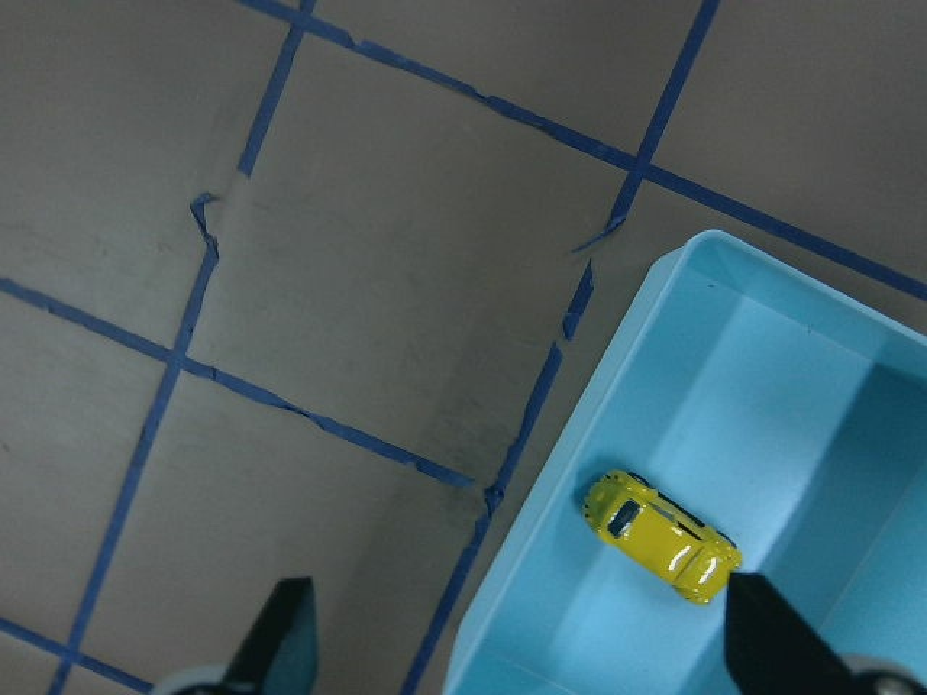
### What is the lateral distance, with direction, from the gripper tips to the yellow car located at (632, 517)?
9.0 centimeters to the right.

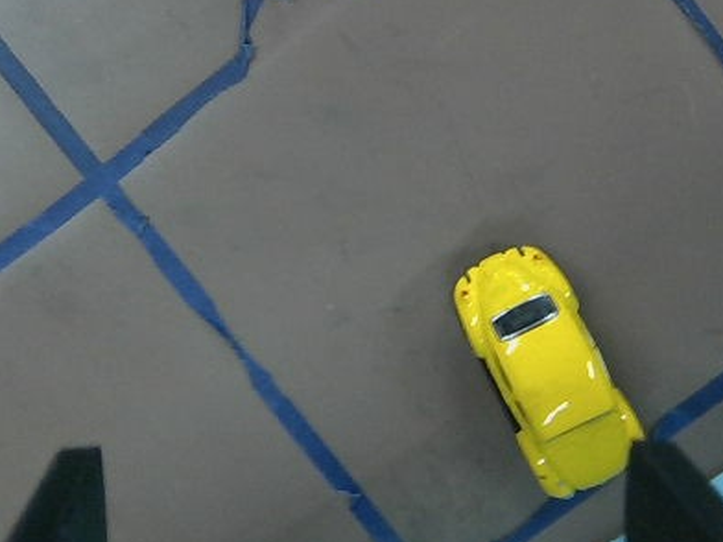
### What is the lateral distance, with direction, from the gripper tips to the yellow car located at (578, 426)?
9.9 centimeters to the right.

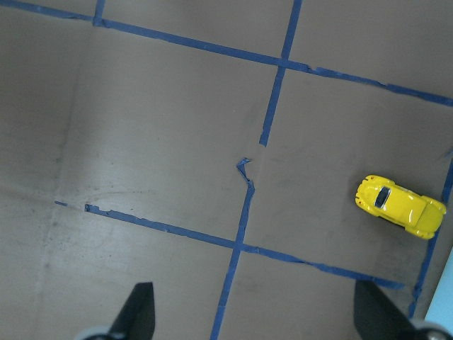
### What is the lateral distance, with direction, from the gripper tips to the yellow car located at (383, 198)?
16.8 centimeters to the right.

